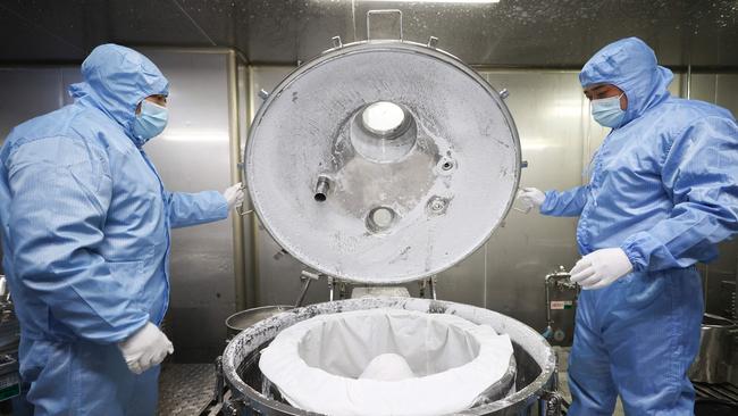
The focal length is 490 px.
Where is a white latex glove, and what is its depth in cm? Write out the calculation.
Position in the image: (601, 268)
Edges: (571, 277), (628, 259)
Size in the image = √((628 − 571)² + (277 − 259)²) = 60 px
Real size ≈ 19.1 cm
Depth = focal length × real size ÷ size in the image = 490 × 19.1 ÷ 60 = 156.0 cm
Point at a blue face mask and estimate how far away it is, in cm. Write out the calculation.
Position in the image: (149, 122)
Edges: (136, 143), (159, 106)
Size in the image = √((159 − 136)² + (143 − 106)²) = 44 px
Real size ≈ 16.0 cm
Depth = focal length × real size ÷ size in the image = 490 × 16.0 ÷ 44 = 178.2 cm
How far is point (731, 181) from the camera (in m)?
1.571
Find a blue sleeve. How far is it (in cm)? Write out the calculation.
Position in the image: (67, 238)
Edges: (38, 140), (101, 342)
Size in the image = √((101 − 38)² + (342 − 140)²) = 212 px
Real size ≈ 60.2 cm
Depth = focal length × real size ÷ size in the image = 490 × 60.2 ÷ 212 = 139.1 cm
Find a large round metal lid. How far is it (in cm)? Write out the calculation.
Position in the image: (383, 163)
Edges: (244, 172), (519, 151)
Size in the image = √((519 − 244)² + (172 − 151)²) = 276 px
Real size ≈ 96.0 cm
Depth = focal length × real size ÷ size in the image = 490 × 96.0 ÷ 276 = 170.4 cm
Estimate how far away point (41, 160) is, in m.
1.432
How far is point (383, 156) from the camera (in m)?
1.788
